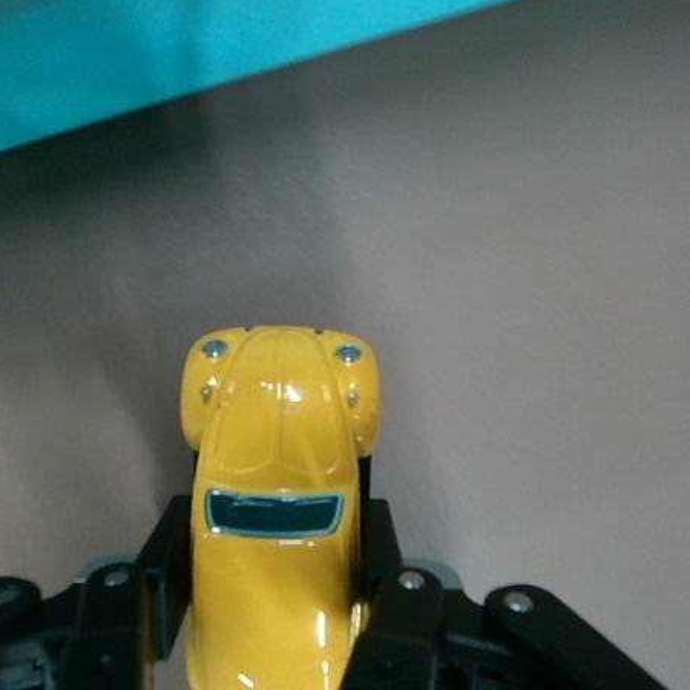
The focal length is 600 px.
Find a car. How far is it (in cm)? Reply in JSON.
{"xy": [278, 506], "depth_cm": 12.6}
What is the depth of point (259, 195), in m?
0.178
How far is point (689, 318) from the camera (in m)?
0.194
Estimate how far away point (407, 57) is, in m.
0.176
